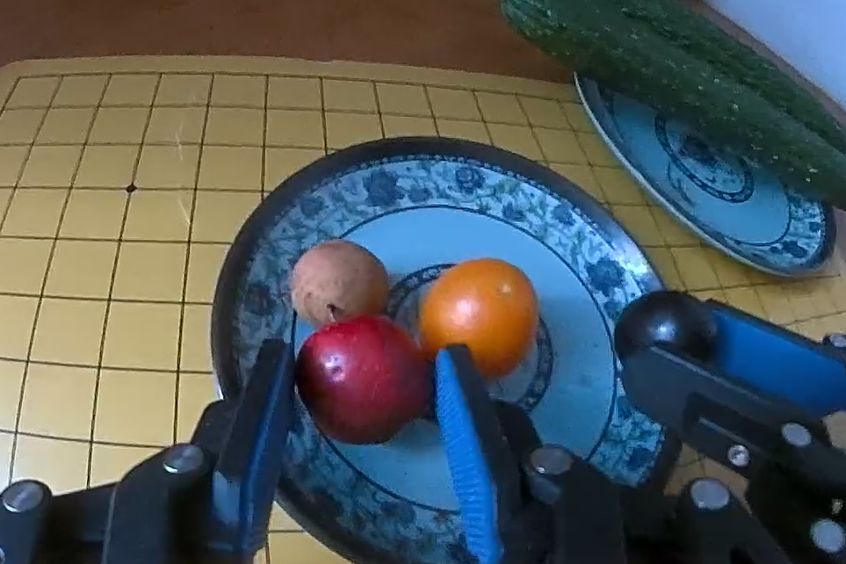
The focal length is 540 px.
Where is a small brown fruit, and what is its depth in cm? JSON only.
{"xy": [336, 283], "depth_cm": 13.6}
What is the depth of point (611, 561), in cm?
5.4
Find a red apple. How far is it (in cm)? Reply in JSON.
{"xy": [360, 373], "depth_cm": 11.2}
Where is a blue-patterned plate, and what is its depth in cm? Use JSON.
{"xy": [428, 203], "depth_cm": 18.7}
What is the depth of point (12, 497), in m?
0.063
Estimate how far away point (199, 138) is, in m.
0.197
